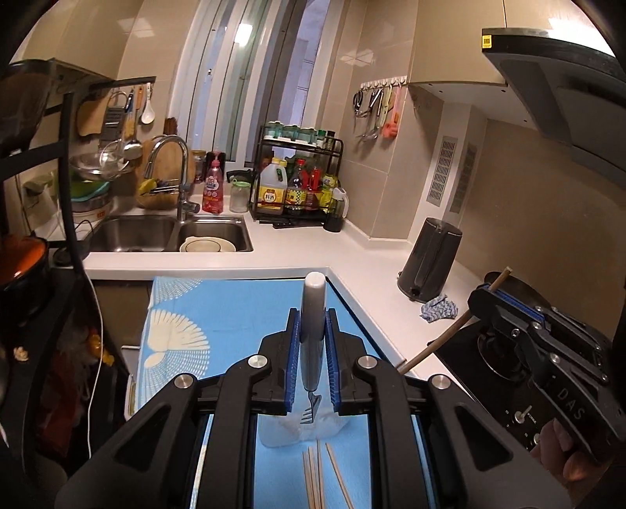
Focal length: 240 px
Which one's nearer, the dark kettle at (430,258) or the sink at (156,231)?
It's the dark kettle.
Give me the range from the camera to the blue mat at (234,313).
Around 564 millimeters.
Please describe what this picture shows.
The picture shows a kitchen with a sink, a white countertop, a rack of bottles and a stove, while a black gripper in the foreground holds a fork with a pale handle above a blue-covered surface.
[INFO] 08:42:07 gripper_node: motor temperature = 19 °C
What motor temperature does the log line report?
The log line reports a motor temperature of 19 °C.
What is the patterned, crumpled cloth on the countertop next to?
It is next to the dark kettle.
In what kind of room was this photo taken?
The photo was taken in a kitchen.
